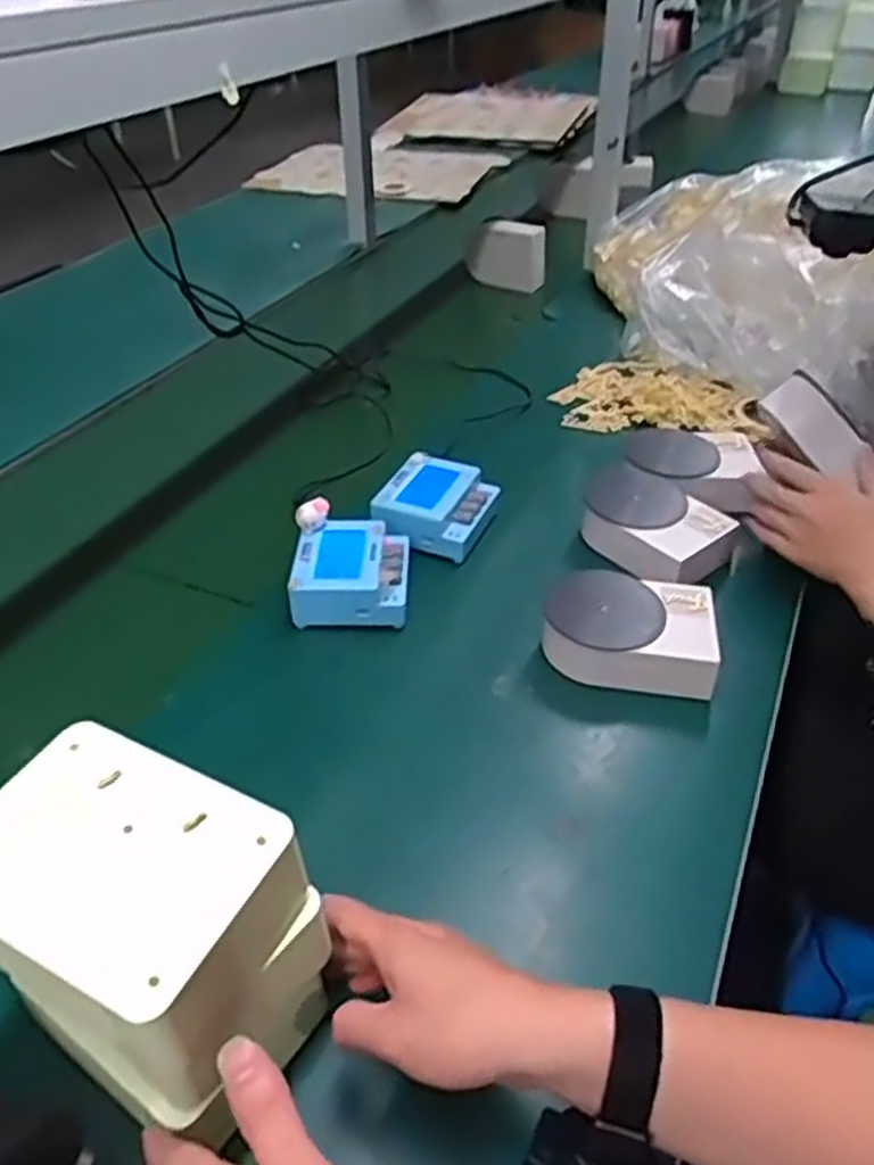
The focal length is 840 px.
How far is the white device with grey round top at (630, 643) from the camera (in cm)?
70.2
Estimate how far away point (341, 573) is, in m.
0.733
